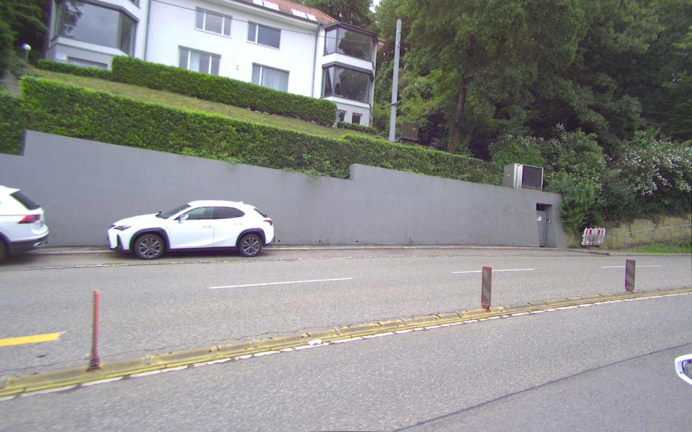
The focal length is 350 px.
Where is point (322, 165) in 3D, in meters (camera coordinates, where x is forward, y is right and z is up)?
(14.89, -1.09, 2.14)

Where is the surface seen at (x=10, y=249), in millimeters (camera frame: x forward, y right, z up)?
(7731, -7371, -649)

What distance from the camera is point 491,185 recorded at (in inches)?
704

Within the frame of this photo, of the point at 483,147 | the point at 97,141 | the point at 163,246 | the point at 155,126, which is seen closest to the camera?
the point at 163,246

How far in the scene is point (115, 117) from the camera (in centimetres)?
1144

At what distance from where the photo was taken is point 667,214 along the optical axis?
69.5 ft

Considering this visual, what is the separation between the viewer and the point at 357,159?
15618 mm

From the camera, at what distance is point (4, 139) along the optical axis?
33.0 feet

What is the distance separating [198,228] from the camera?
32.0ft

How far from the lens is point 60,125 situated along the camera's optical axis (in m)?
10.7

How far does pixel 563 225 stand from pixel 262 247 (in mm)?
15888

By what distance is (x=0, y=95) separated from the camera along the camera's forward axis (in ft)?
33.0

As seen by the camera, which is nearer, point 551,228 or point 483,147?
point 551,228

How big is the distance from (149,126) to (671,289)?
1515 cm

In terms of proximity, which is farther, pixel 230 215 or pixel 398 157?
pixel 398 157

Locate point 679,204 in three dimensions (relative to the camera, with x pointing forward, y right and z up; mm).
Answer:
(21663, 20199, 840)

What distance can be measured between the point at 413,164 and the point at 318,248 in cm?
703

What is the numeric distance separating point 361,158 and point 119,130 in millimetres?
9093

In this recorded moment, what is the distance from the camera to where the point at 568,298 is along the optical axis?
6428mm

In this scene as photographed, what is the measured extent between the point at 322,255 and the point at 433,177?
7890mm

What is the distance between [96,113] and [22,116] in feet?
5.86

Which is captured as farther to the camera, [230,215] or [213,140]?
[213,140]

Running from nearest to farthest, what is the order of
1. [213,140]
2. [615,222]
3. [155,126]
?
1. [155,126]
2. [213,140]
3. [615,222]
